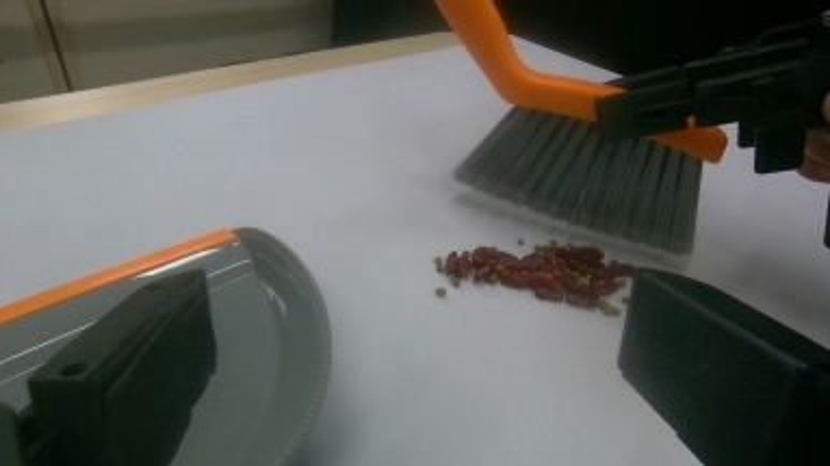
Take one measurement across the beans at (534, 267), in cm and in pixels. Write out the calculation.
Physical size ≈ 9.7 cm
Opposite edges: (451, 252), (621, 284)
Size in pixels = √((621 - 451)² + (284 - 252)²) = 173 px
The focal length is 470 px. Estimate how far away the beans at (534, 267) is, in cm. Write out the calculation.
Distance from the camera = focal length · physical size / size in pixels = 470 · 9.7 / 173 = 26.4 cm
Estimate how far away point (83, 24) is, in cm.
121.2
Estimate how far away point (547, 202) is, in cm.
28.9
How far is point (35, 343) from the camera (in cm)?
18.9
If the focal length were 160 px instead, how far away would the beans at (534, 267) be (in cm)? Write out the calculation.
Distance from the camera = focal length · physical size / size in pixels = 160 · 9.7 / 173 = 9.0 cm
